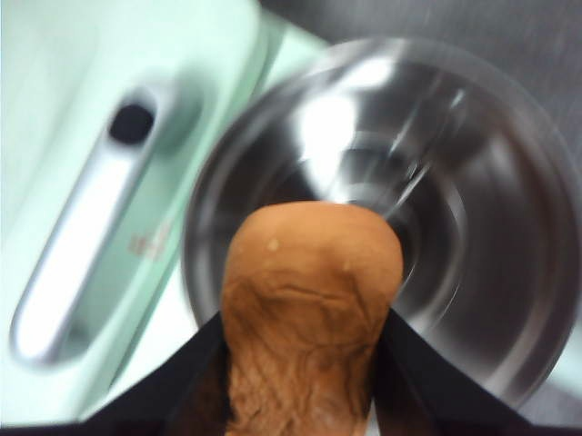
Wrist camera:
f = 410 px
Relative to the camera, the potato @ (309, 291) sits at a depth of 88 mm.
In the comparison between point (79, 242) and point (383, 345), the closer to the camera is point (383, 345).
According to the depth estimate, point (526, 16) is 294 mm from the camera.
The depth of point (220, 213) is 176 mm.
